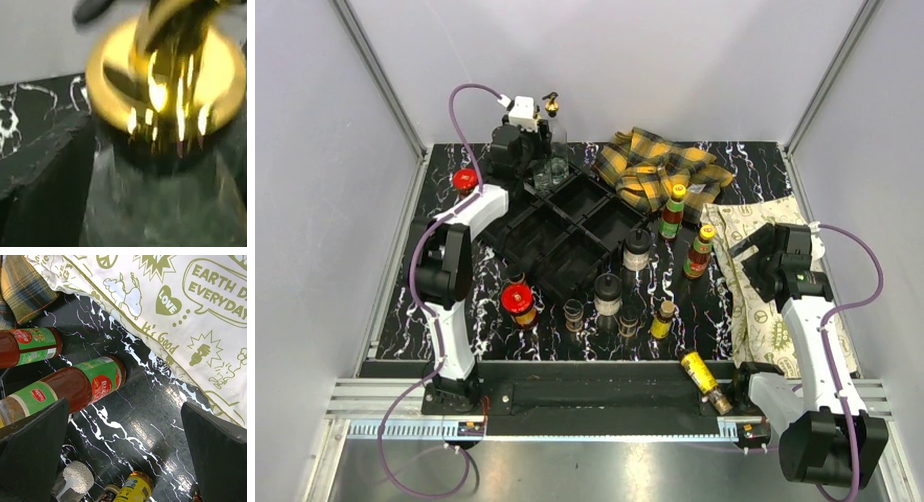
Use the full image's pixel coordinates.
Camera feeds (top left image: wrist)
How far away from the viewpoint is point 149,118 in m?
0.102

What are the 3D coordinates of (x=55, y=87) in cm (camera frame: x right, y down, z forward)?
(-6.0, -3.2, 42.2)

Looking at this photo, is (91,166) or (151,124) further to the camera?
(91,166)

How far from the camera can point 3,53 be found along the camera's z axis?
15.33 inches

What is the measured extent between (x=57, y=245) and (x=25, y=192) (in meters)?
0.030

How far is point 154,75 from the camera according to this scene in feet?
0.332

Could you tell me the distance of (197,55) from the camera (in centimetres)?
9.9

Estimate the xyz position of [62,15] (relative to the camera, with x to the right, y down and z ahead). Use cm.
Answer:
(-4.7, -8.3, 35.9)

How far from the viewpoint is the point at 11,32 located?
1.209ft

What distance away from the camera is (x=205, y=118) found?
0.100 metres

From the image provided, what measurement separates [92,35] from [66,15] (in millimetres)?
33

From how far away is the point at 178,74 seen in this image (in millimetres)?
100

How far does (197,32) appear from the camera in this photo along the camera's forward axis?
0.304 ft

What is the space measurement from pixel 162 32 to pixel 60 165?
4.1 cm

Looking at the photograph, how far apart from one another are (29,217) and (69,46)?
31.2 centimetres

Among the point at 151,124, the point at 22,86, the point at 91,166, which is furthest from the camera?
the point at 22,86

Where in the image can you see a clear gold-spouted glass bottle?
(167, 75)

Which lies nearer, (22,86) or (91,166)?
(91,166)
